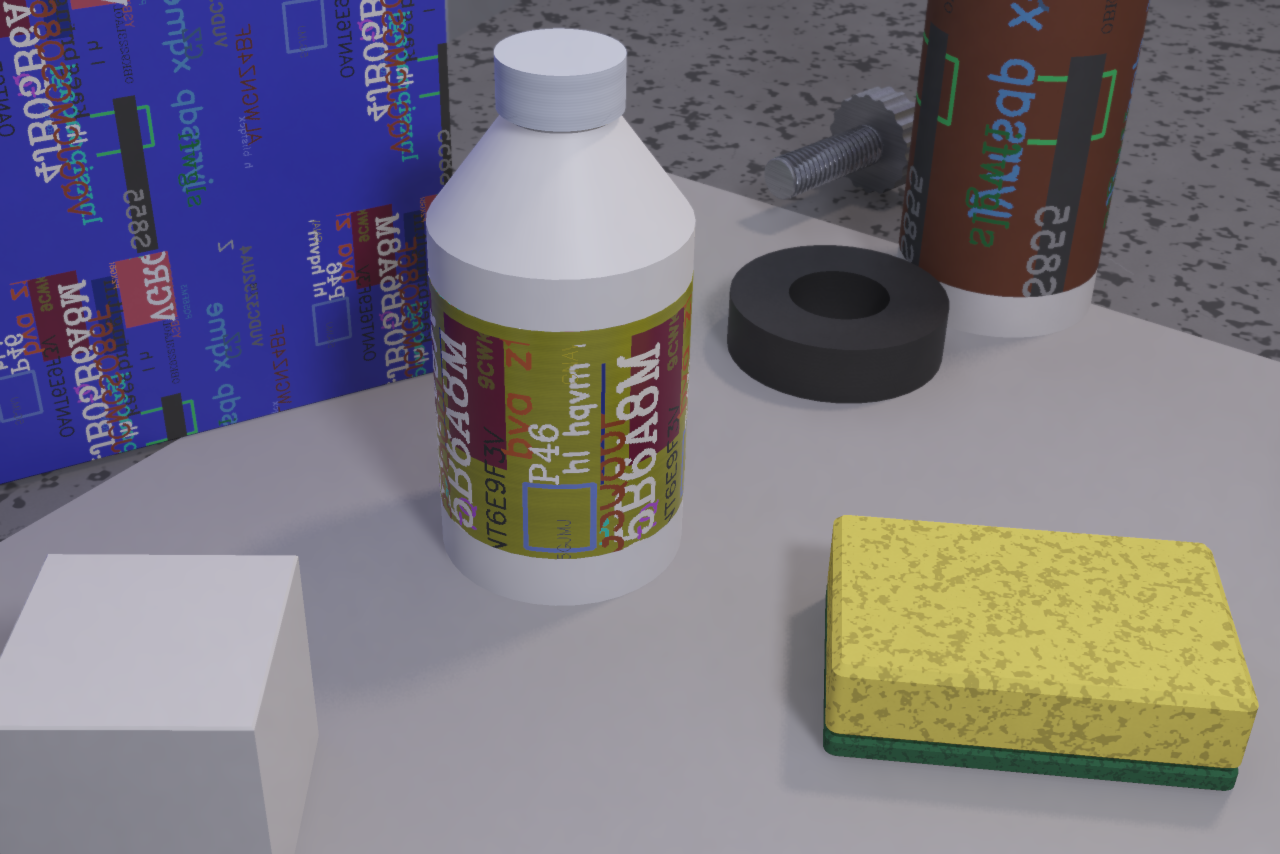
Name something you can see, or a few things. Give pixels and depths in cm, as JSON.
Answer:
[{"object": "bottle", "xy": [561, 334], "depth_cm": 37.6}, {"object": "sponge", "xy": [1033, 653], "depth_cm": 36.7}]

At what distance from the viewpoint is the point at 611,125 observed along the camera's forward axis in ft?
1.232

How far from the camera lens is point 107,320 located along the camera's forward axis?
449mm

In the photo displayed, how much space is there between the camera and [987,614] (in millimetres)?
378

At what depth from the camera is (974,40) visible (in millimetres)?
494

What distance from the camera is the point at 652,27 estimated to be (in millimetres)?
784

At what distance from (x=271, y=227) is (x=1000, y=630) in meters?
0.228

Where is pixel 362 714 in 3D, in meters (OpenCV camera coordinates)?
(-0.065, 0.067, 0.384)

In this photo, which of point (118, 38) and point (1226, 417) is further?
point (1226, 417)

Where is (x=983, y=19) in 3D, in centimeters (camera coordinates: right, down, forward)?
(10.2, -12.1, 48.9)

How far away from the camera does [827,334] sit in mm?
500

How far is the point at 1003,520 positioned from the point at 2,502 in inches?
10.87

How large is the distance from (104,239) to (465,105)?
28.4 cm

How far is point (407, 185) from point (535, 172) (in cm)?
11.5

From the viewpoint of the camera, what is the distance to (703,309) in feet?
1.807

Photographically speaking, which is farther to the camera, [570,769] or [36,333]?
[36,333]

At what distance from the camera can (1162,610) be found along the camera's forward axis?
14.98 inches

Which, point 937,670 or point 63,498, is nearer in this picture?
point 937,670
